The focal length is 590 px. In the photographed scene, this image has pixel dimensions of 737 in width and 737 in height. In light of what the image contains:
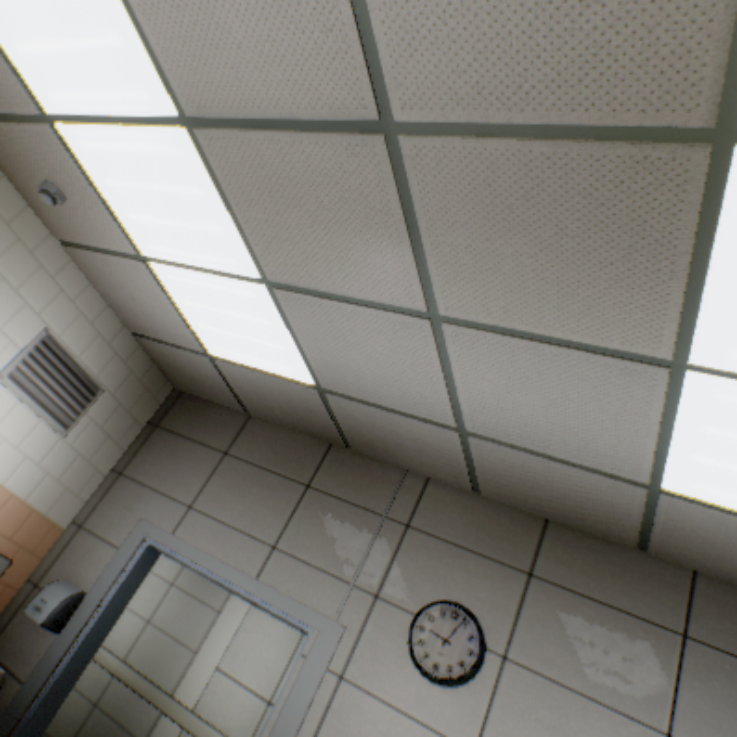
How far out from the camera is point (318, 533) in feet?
14.0

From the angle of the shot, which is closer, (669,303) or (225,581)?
(669,303)

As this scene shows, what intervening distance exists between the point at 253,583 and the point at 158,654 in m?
4.13

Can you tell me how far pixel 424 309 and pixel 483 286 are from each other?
378mm

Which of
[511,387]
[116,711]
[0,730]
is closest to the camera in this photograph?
[511,387]

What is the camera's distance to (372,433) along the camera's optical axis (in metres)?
4.17

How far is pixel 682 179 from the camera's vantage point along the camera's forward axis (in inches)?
67.6

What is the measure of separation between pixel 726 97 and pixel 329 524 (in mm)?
3494

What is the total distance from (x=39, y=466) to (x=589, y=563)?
151 inches

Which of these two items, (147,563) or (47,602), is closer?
(47,602)

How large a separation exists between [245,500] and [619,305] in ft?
10.5

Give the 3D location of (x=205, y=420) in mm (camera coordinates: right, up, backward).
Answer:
(-1420, -422, -5111)

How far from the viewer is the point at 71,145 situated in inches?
118

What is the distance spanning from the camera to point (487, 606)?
374cm

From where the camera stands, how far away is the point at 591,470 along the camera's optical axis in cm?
327

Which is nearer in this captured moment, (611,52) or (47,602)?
(611,52)

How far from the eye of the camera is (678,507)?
10.3 ft

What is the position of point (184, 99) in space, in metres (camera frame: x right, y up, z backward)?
(-0.77, 1.13, -2.33)

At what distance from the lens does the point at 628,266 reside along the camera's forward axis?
6.74 ft

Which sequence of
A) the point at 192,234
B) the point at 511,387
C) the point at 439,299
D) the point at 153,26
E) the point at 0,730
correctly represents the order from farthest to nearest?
the point at 0,730, the point at 192,234, the point at 511,387, the point at 439,299, the point at 153,26

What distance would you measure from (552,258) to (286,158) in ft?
3.67

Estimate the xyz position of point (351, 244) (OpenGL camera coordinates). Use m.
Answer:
(-0.08, 0.57, -2.61)

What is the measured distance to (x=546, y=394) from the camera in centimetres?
287
